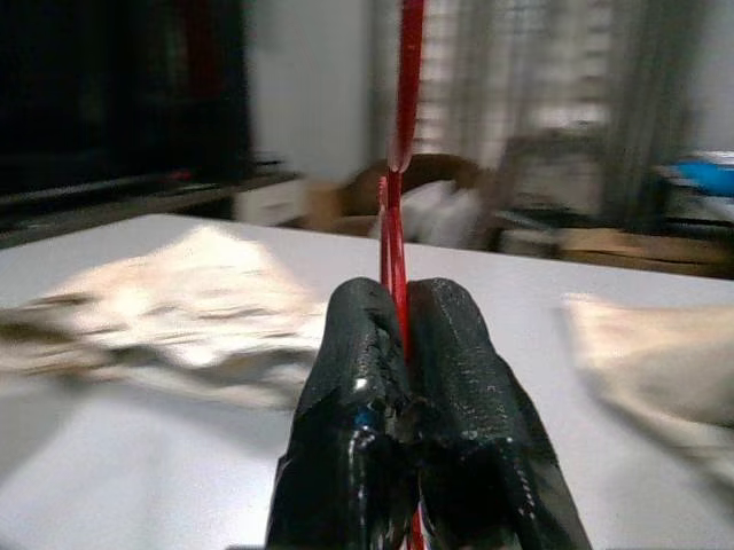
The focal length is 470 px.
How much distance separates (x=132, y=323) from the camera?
1.433ft

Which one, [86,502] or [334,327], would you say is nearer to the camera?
[334,327]

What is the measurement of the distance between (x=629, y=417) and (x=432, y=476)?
409mm

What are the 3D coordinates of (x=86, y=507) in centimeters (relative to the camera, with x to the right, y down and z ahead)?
(-18.2, 15.5, 29.7)

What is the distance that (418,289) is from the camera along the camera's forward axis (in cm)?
9.2

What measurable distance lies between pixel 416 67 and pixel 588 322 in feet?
1.77

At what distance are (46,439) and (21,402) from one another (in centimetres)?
6.0

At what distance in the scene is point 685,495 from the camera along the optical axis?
31.6 cm

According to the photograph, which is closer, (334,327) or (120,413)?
(334,327)

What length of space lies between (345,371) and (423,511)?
2.2 centimetres

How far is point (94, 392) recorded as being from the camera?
0.39 metres

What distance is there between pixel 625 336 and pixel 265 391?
0.39 metres

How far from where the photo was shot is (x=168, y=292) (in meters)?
0.50

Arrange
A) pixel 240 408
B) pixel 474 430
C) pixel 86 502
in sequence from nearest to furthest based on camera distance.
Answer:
pixel 474 430 → pixel 86 502 → pixel 240 408

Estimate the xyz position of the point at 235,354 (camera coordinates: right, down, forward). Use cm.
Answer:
(-10.2, 6.7, 35.6)

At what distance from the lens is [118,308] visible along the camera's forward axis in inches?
17.77

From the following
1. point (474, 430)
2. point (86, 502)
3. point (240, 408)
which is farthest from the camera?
point (240, 408)

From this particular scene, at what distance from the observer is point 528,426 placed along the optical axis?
0.196 feet

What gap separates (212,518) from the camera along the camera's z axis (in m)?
0.29

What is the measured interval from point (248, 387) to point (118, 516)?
0.12 meters

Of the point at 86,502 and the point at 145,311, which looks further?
the point at 145,311

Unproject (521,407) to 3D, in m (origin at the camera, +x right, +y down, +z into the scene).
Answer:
(0.021, 0.019, 0.062)

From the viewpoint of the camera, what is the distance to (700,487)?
32.3 centimetres
